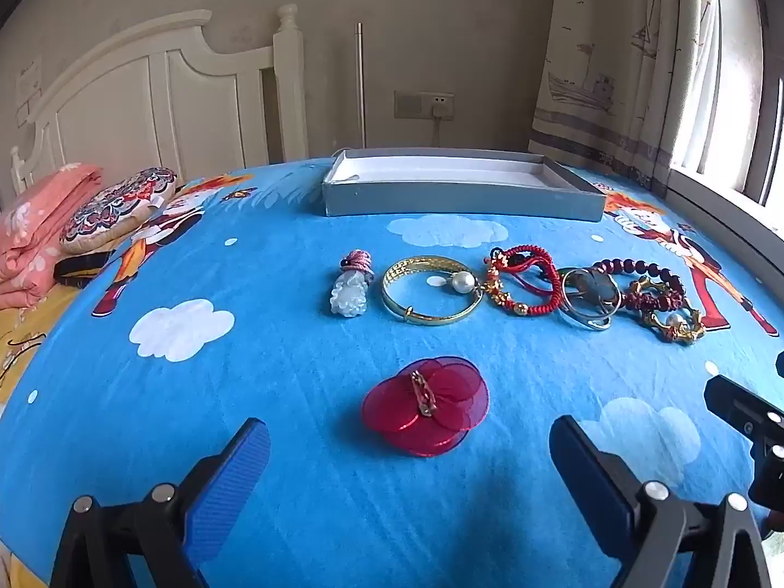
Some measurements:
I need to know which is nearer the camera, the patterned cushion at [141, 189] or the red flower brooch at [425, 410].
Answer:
the red flower brooch
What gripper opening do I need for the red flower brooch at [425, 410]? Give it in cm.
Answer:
roughly 4.4 centimetres
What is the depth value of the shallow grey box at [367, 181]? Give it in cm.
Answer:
roughly 28.2 centimetres
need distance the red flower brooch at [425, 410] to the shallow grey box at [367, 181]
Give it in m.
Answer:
roughly 0.232 metres
